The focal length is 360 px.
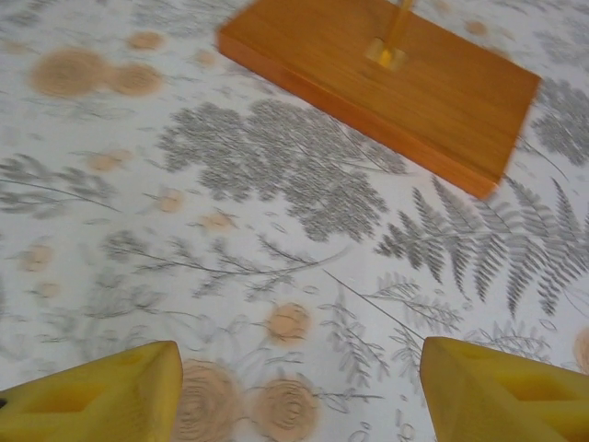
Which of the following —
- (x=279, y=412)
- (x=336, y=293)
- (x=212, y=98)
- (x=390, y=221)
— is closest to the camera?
(x=279, y=412)

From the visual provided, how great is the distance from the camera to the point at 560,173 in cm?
24.8

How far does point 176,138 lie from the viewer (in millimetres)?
220

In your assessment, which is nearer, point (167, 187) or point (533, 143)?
point (167, 187)

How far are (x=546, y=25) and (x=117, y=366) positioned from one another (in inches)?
16.84

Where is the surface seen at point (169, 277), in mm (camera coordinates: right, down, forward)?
(-64, 29, 181)

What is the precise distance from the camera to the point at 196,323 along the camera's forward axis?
0.173 meters

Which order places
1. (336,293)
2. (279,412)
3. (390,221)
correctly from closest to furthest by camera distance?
(279,412)
(336,293)
(390,221)

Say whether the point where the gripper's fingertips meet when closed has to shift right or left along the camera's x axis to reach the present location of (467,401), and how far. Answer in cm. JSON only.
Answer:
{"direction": "right", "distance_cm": 3.3}

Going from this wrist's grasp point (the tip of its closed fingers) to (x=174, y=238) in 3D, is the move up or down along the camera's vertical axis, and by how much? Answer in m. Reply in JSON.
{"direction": "up", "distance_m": 0.026}

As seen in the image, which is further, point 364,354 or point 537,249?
point 537,249

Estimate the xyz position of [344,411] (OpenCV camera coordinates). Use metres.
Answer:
(0.022, 0.087, 0.164)

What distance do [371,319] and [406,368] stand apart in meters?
0.029

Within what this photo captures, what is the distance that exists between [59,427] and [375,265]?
0.163 m

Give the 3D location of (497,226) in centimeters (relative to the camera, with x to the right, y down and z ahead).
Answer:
(12.4, 0.4, 22.1)

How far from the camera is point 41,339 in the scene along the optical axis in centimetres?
16.1

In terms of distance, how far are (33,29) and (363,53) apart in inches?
9.03

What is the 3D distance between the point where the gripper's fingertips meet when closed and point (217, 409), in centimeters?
8.8

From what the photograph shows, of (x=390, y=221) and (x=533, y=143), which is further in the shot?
(x=533, y=143)

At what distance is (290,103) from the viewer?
245 mm

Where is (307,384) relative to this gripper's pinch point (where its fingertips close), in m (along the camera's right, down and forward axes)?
(0.004, 0.041, 0.073)

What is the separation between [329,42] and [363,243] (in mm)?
149

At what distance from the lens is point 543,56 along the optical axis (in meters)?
0.308

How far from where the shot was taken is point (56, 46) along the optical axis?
0.794 ft

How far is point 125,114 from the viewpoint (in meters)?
0.223

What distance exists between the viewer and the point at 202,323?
17.3 centimetres
